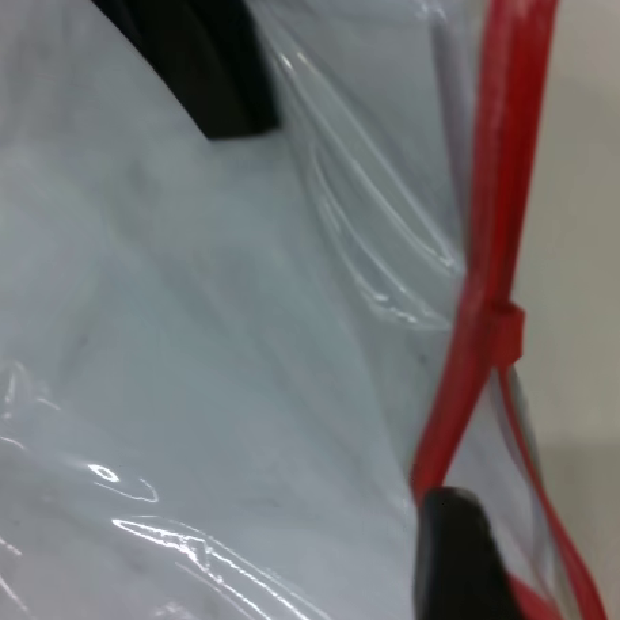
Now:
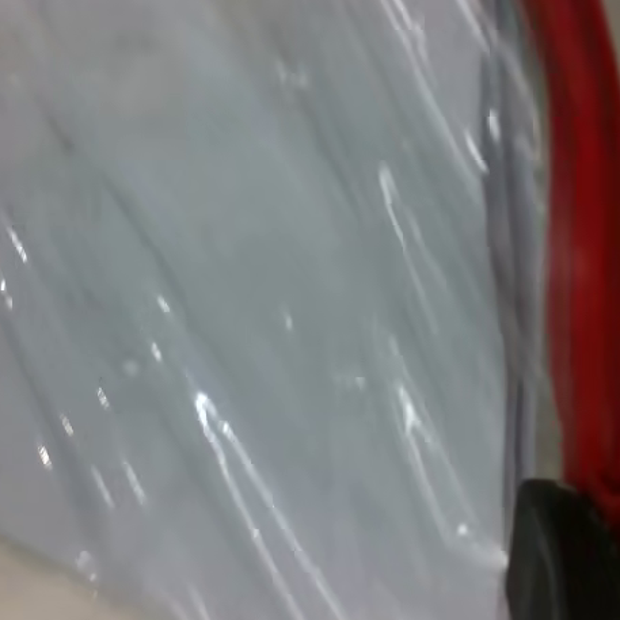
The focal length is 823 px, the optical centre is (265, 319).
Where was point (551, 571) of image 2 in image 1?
on the gripper
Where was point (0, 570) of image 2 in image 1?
out of view
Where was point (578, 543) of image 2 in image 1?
on the gripper
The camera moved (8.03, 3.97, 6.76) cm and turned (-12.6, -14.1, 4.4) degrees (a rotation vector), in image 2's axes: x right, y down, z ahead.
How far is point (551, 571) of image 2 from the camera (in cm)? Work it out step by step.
Same point in image 1: it moves with the camera, so can't triangulate
Estimated depth ≈ 10.0 cm
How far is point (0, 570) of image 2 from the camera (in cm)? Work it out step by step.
Same point in image 1: out of view, so can't triangulate
Estimated depth ≈ 25.7 cm
